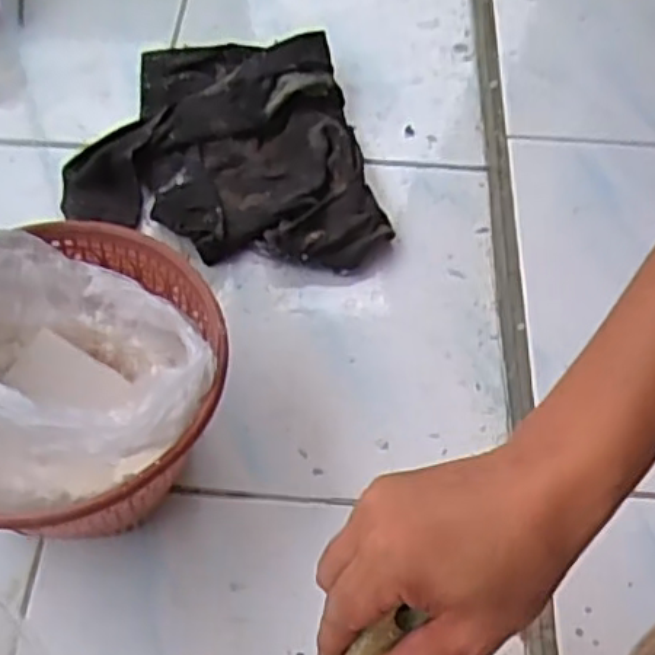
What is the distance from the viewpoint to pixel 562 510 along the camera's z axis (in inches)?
12.42

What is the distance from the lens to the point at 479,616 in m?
0.310

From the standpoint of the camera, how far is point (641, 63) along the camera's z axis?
73.7cm

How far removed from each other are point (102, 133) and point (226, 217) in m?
0.152

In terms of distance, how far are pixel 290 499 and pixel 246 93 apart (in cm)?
35.1

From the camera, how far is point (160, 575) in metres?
0.469

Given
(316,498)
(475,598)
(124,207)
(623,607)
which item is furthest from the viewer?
(124,207)

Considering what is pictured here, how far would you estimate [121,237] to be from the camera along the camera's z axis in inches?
19.64

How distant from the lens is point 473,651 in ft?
1.033

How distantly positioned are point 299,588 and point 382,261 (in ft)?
0.832

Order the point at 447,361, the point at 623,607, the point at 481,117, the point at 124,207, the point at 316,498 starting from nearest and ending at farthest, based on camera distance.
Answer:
1. the point at 623,607
2. the point at 316,498
3. the point at 447,361
4. the point at 124,207
5. the point at 481,117

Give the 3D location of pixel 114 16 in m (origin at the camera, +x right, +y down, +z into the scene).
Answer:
(-0.222, -0.321, 0.889)

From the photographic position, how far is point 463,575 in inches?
12.11

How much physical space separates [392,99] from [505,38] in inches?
4.28

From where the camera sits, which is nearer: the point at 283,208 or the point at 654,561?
the point at 654,561

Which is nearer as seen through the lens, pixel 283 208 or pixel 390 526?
pixel 390 526

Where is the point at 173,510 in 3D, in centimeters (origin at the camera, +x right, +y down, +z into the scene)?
(-9.3, 11.0, 49.6)

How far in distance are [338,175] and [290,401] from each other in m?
0.194

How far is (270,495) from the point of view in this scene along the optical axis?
1.685 feet

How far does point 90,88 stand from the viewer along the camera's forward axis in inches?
28.39

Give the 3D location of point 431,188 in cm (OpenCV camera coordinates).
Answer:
(8.2, -10.9, 67.4)

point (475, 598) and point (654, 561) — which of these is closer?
point (475, 598)

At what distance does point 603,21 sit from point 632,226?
25.0cm
